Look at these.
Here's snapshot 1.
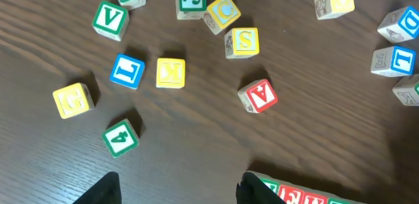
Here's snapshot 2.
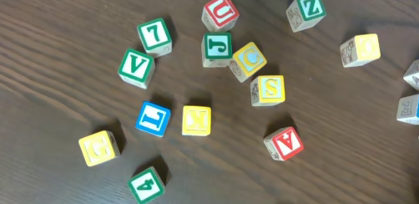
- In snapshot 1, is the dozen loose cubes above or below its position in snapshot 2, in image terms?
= above
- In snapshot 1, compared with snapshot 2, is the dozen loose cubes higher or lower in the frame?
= higher
